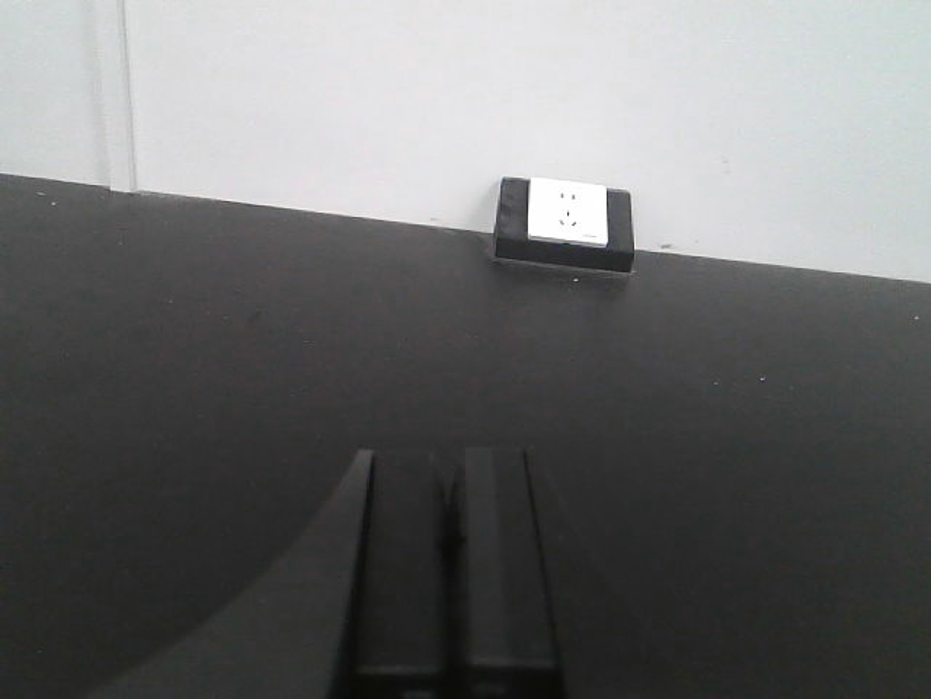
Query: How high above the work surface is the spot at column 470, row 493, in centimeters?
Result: Its height is 18.7 cm.
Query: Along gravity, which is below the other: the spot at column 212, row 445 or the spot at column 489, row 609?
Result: The spot at column 212, row 445 is lower.
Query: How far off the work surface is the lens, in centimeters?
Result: It's 25.1 cm up.
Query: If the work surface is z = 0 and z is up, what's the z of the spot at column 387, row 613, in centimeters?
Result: Its height is 18.6 cm.
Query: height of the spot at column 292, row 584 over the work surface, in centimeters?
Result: Its height is 18.8 cm.
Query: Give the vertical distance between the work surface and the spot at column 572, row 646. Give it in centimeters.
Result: Its height is 19.2 cm.
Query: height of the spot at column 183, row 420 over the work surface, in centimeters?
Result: It's 0.0 cm up.
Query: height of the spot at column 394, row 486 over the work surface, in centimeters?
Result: Its height is 18.5 cm.
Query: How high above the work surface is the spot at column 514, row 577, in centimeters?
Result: It's 18.9 cm up.
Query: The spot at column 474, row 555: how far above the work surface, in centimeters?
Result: Its height is 18.8 cm.
